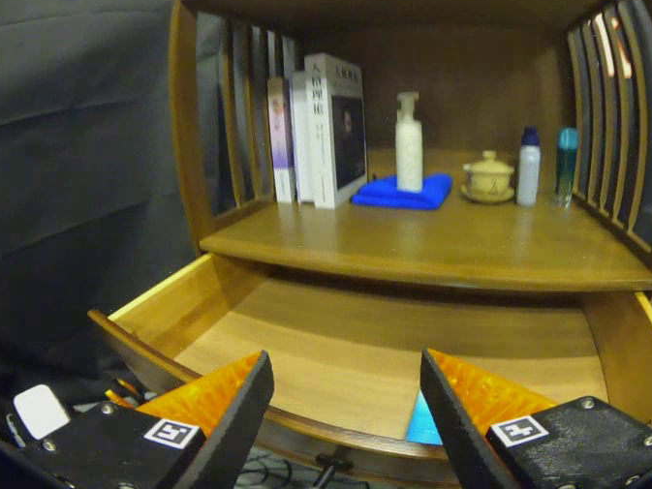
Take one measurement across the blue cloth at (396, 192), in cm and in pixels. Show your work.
Actual size ≈ 15.2 cm
Endpoints: (355, 194), (449, 191)
Size in pixels = √((449 - 355)² + (194 - 191)²) = 94 px
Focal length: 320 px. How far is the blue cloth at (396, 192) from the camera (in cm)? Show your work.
Distance from the camera = focal length × actual size / size in pixels = 320 × 15.2 / 94 = 51.7 cm
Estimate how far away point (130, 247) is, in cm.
80.8
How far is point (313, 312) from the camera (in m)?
0.394
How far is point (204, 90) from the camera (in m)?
0.927
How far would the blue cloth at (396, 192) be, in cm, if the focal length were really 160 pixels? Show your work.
Distance from the camera = focal length × actual size / size in pixels = 160 × 15.2 / 94 = 25.9 cm
